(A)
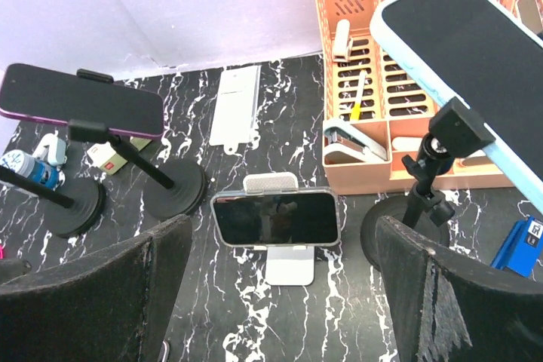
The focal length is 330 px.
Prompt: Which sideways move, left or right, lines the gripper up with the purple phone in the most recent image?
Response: Left

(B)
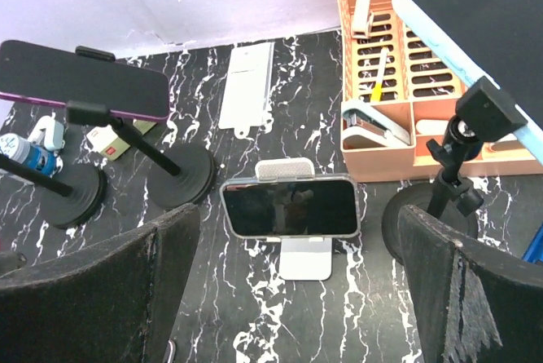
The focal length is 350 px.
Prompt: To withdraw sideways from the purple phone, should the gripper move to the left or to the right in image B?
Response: Right

